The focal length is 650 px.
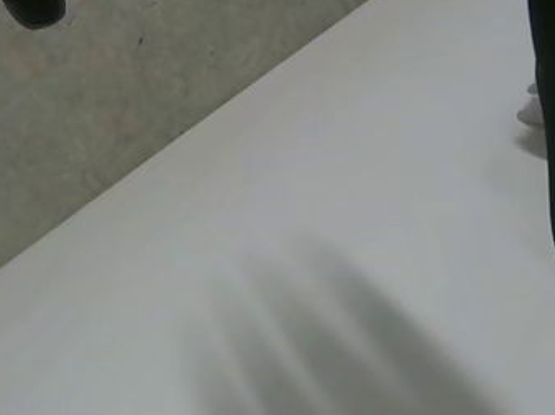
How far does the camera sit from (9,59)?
1.950ft

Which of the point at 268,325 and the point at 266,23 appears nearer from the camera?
the point at 268,325

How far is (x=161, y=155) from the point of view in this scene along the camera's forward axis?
64.8cm

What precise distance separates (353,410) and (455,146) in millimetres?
169

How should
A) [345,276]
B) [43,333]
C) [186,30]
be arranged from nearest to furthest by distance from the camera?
[345,276] < [43,333] < [186,30]

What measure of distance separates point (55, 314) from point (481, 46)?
1.183 feet

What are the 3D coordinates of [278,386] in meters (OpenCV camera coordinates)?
(0.001, 0.076, 0.280)

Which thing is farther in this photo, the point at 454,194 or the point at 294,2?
the point at 294,2

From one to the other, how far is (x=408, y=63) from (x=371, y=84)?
3.2cm

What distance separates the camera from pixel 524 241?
10.32 inches

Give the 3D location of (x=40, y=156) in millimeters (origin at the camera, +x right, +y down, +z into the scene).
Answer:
(-230, -50, 631)

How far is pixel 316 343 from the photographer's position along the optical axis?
0.288 m

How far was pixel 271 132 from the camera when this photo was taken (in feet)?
1.725

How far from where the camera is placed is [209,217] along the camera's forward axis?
1.513 feet

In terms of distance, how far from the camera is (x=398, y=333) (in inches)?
10.36

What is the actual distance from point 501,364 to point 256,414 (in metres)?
0.105

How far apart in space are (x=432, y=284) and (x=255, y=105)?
367mm

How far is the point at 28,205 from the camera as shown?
642 millimetres

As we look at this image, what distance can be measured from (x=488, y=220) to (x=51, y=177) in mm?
476

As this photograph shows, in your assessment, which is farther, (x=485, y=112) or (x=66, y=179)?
(x=66, y=179)

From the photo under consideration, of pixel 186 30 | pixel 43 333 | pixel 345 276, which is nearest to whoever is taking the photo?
pixel 345 276

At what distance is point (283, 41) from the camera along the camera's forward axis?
0.670 m

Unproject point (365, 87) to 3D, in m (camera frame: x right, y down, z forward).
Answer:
(0.068, -0.093, 0.492)
